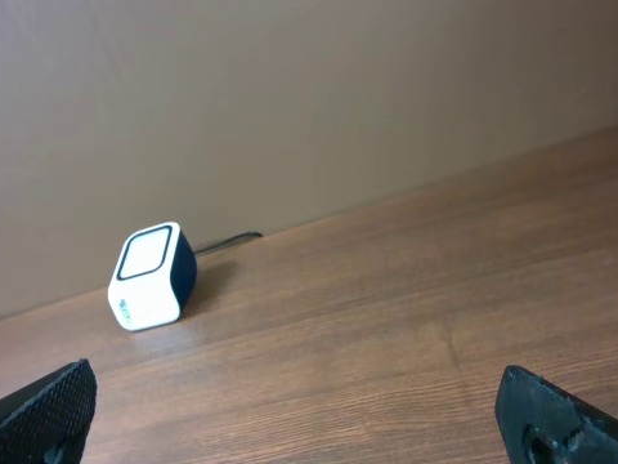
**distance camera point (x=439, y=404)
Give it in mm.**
It's roughly 291 mm from the lens.

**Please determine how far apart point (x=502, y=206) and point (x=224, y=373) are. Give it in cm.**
I get 35.4 cm.

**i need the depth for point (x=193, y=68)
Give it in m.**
The camera is 0.533 m from point (x=193, y=68).

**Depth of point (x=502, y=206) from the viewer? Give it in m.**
Depth: 0.484 m.

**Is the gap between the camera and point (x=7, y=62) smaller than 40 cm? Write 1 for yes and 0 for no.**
0

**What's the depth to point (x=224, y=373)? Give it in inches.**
Depth: 15.5 in.

